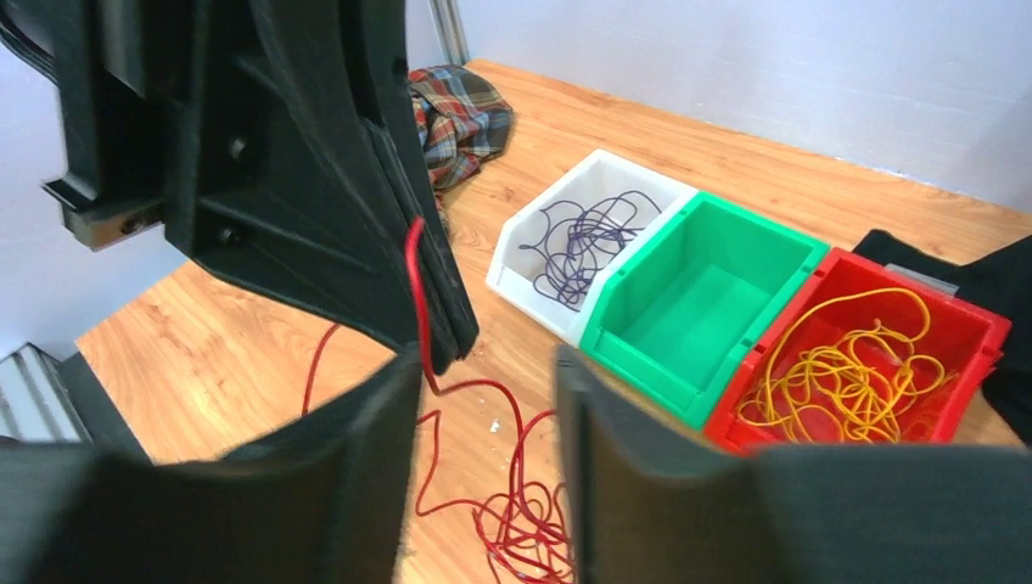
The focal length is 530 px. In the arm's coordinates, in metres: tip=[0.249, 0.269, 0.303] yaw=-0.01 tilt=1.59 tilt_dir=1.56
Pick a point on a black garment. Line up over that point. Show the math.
Black garment: pixel (994, 279)
Spot straight below the gripper: below the picture
Offset right in the picture ≈ 0.328 m
Offset up in the picture ≈ 0.172 m
Picture right, in the arm's axes = (cos(yaw), sin(yaw)) = (cos(-0.01), sin(-0.01)) = (1.000, -0.010)
Picture up, in the arm's axes = (-sin(yaw), cos(yaw)) = (0.010, 1.000)
Move = offset right · picture right + offset up · picture up = 0.328 · (1.000, -0.010) + 0.172 · (0.010, 1.000) = (0.330, 0.169) m
Goal = tip + move = (0.249, 0.269) + (0.330, 0.169) = (0.579, 0.438) m
Distance to move = √(0.330² + 0.169²) = 0.371 m
Lined up before moving (within 0.02 m)? 0.371 ≥ 0.02, so no
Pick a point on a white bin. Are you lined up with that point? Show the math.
White bin: pixel (604, 175)
Spot straight below the gripper: below the picture
Offset right in the picture ≈ 0.068 m
Offset up in the picture ≈ 0.364 m
Picture right, in the arm's axes = (cos(yaw), sin(yaw)) = (cos(-0.01), sin(-0.01)) = (1.000, -0.010)
Picture up, in the arm's axes = (-sin(yaw), cos(yaw)) = (0.010, 1.000)
Move = offset right · picture right + offset up · picture up = 0.068 · (1.000, -0.010) + 0.364 · (0.010, 1.000) = (0.072, 0.363) m
Goal = tip + move = (0.249, 0.269) + (0.072, 0.363) = (0.321, 0.632) m
Distance to move = √(0.072² + 0.363²) = 0.370 m
Lined up (within 0.02 m)? 0.370 ≥ 0.02, so no
